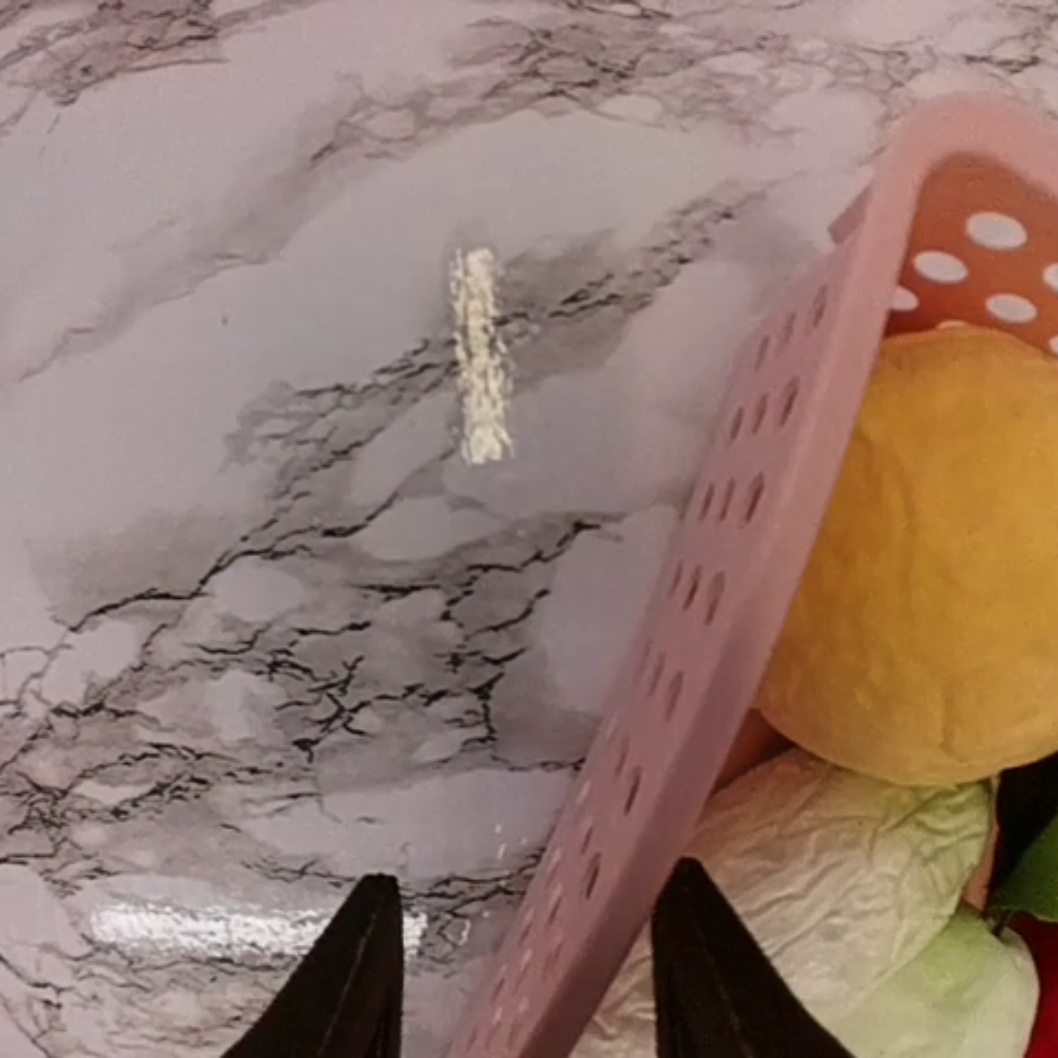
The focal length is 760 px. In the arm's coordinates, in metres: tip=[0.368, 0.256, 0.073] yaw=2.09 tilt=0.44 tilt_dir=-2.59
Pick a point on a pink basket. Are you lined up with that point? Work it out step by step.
Pink basket: at (990, 221)
Spot straight below the gripper: (518, 761)
Gap right in the picture ≈ 0.065 m
Gap up in the picture ≈ 0.092 m
Picture right, in the arm's axes = (cos(yaw), sin(yaw)) = (cos(2.09), sin(2.09)) = (-0.496, 0.868)
Picture up, in the arm's axes = (-sin(yaw), cos(yaw)) = (-0.868, -0.496)
Move = gap right × picture right + gap up × picture up = 0.065 × (-0.496, 0.868) + 0.092 × (-0.868, -0.496) = (-0.112, 0.011) m
Target = tip + move = (0.368, 0.256) + (-0.112, 0.011) = (0.256, 0.267) m
Distance to move = √((-0.112)² + 0.011²) = 0.113 m
Lined up (within 0.02 m)? 0.113 ≥ 0.02, so no
